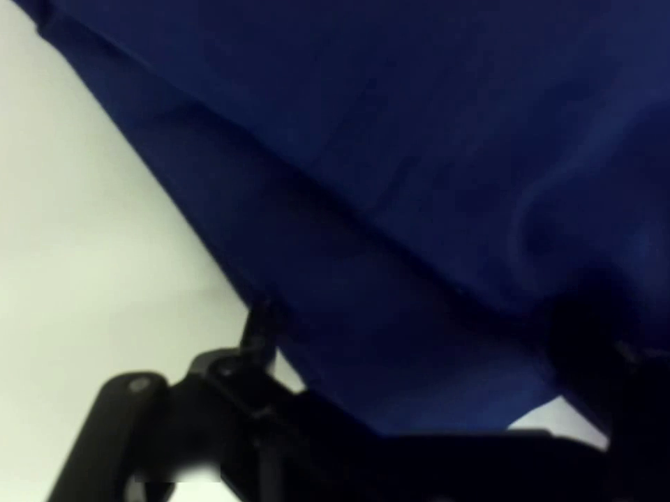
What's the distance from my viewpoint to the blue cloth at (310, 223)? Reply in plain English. From the lens, the blue cloth at (310, 223) is about 158 mm away.
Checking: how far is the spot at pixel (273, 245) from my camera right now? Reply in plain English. From where the picture was taken, the spot at pixel (273, 245) is about 158 mm away.
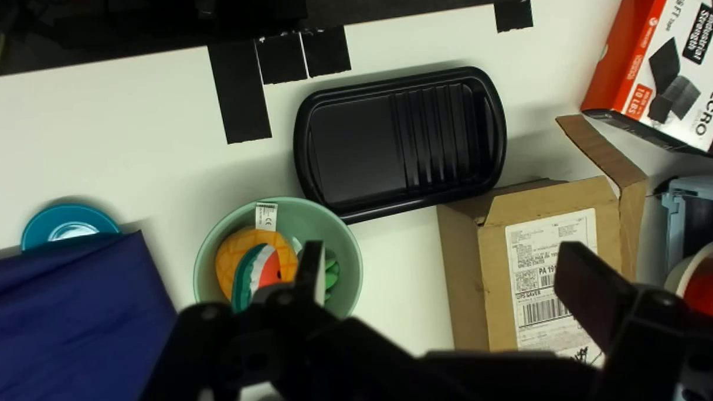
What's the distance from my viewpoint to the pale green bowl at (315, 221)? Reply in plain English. From the lens, the pale green bowl at (315, 221) is about 464 mm away.
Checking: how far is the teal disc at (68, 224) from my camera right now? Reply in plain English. From where the picture was taken, the teal disc at (68, 224) is about 452 mm away.
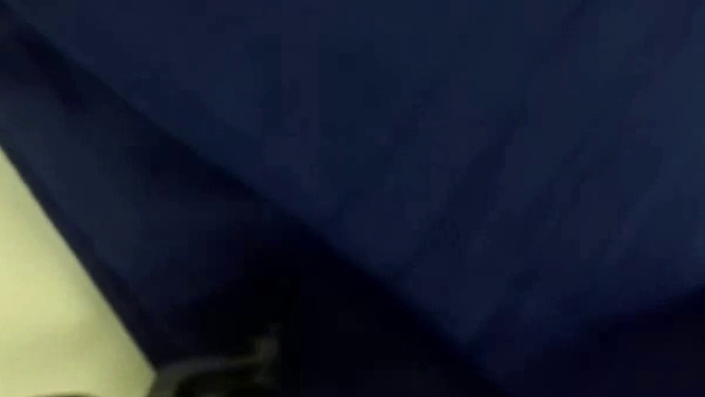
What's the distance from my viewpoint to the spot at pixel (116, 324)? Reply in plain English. From the lens, the spot at pixel (116, 324) is about 163 mm away.
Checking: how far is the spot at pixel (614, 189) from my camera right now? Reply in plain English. From where the picture was taken, the spot at pixel (614, 189) is about 151 mm away.
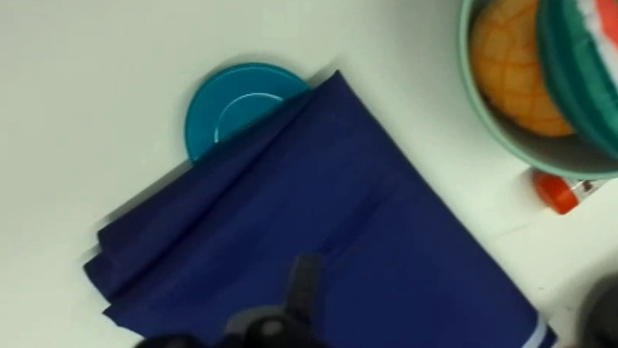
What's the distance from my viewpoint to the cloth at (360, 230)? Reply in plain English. From the lens, the cloth at (360, 230) is about 391 mm away.
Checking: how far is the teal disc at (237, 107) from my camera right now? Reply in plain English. From where the picture was taken, the teal disc at (237, 107) is about 393 mm away.
